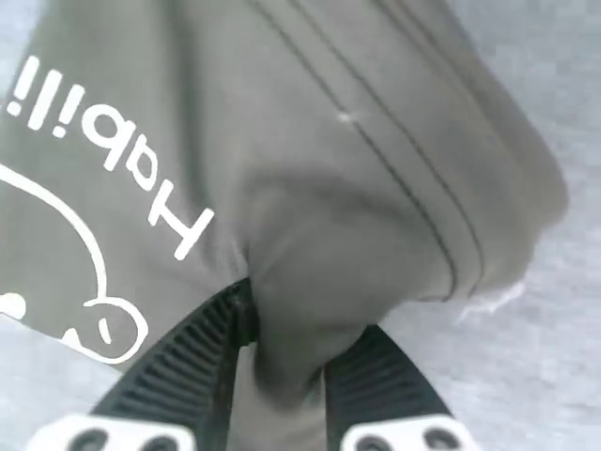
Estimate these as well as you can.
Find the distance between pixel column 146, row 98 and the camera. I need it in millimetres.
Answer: 137
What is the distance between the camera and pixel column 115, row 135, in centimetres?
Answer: 14.2
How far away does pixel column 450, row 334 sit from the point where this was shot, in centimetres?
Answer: 18.2
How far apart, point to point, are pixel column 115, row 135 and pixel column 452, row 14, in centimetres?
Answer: 11.4
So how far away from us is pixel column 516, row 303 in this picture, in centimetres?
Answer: 17.6
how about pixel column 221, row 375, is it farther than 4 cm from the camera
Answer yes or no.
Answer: Yes
